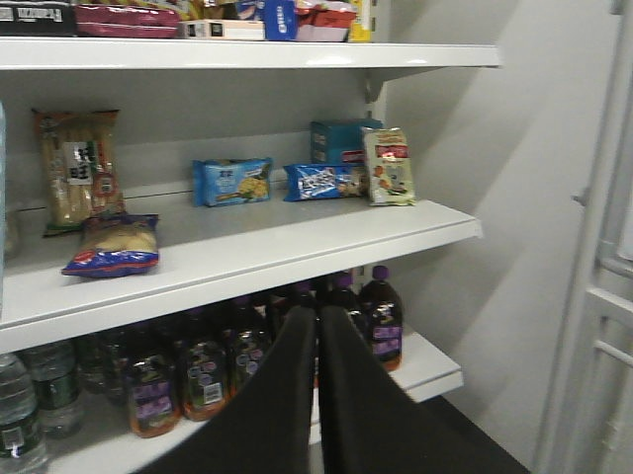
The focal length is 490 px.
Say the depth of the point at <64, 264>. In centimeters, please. 70.7
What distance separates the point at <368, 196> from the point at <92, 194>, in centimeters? 53.7
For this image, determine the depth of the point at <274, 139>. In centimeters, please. 107.0
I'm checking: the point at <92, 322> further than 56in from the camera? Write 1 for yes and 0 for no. 0
